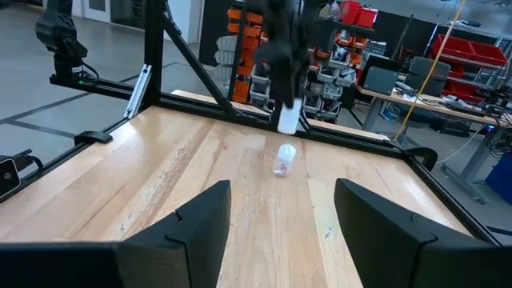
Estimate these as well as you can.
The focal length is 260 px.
Depth-wise, along the approach, the plastic bottle at x=283, y=160 lies in front of the fingers by 37.1cm.
The lateral correction needed for the plastic bottle at x=283, y=160 is to the right.
